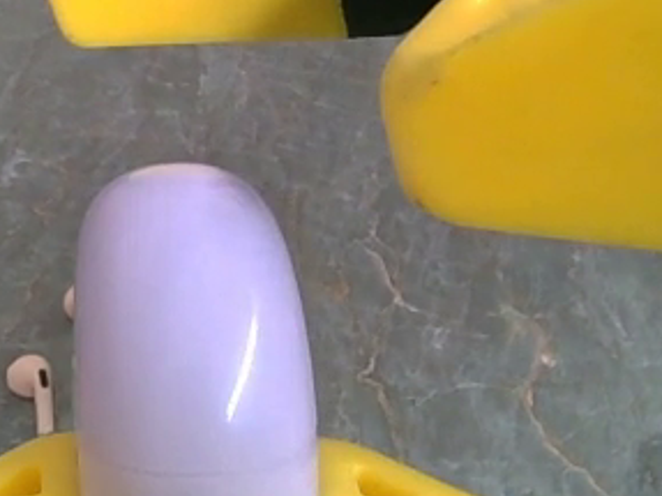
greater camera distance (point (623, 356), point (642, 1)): point (623, 356)
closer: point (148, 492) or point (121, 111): point (148, 492)
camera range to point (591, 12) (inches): 2.6
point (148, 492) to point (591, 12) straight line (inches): 1.9
